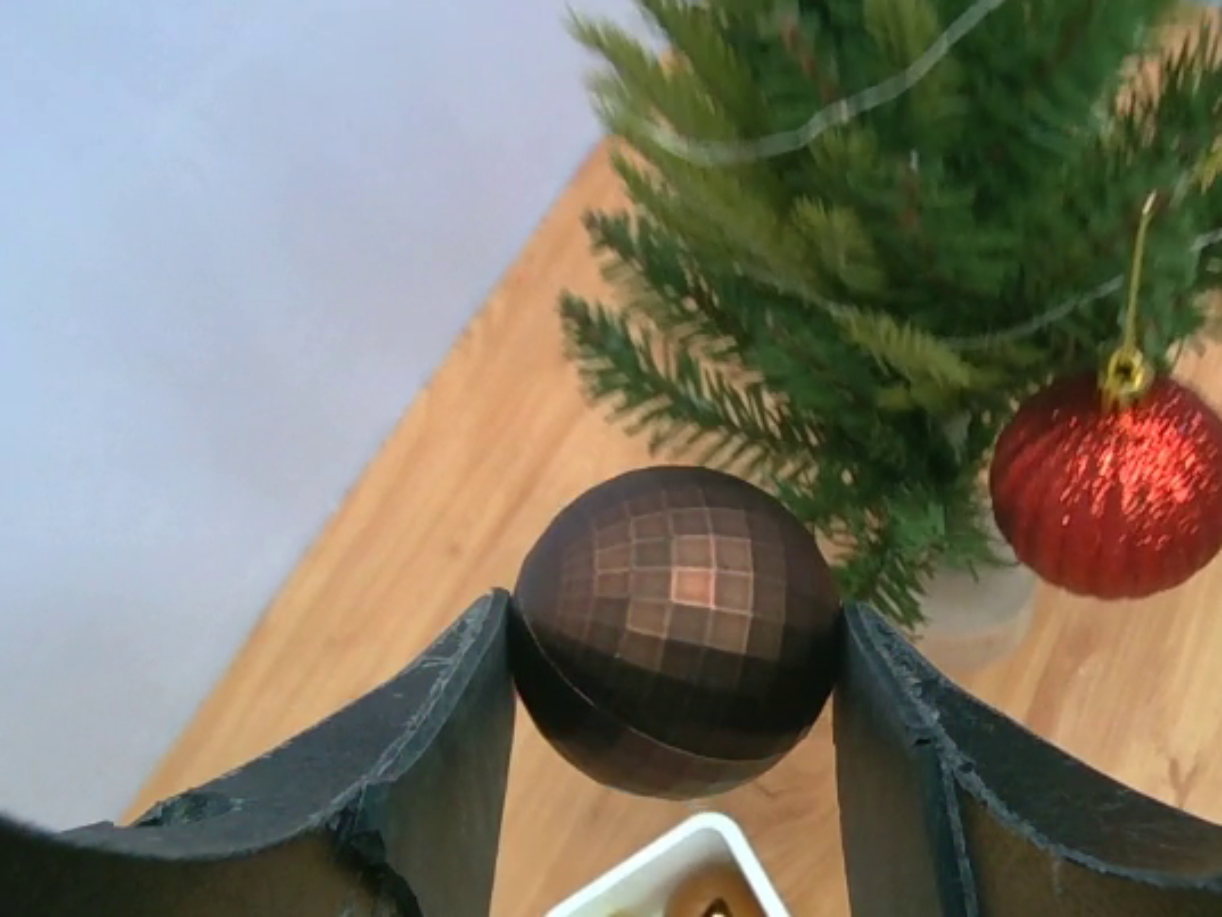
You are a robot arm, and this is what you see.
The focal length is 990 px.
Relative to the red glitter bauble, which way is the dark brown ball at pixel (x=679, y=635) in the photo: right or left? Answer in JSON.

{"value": "left"}

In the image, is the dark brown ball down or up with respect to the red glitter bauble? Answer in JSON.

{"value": "down"}

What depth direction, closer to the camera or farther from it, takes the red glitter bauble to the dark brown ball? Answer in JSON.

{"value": "closer"}

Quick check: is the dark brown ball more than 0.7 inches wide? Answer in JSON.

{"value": true}

